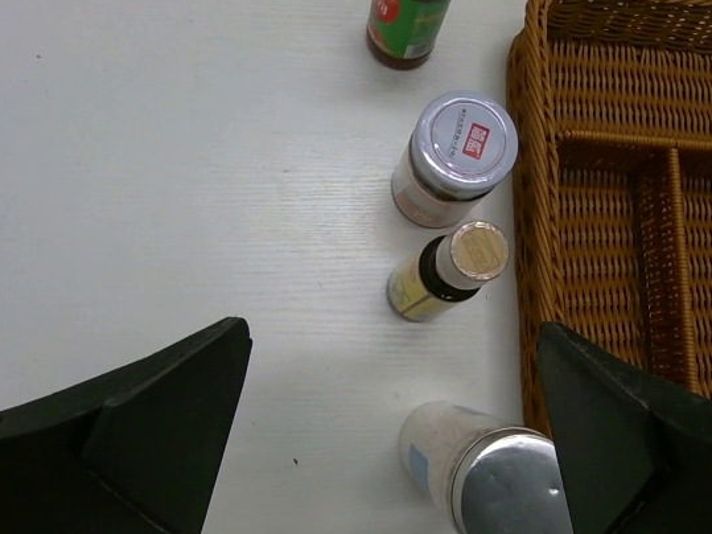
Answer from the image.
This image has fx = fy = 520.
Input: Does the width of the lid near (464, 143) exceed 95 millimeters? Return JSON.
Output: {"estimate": false}
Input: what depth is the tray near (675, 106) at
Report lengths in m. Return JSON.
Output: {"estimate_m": 0.432}
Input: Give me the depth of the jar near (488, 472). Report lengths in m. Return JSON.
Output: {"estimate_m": 0.219}
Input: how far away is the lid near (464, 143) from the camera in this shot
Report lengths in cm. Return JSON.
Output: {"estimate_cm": 29.8}
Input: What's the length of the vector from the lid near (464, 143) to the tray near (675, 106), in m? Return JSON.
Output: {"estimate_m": 0.244}
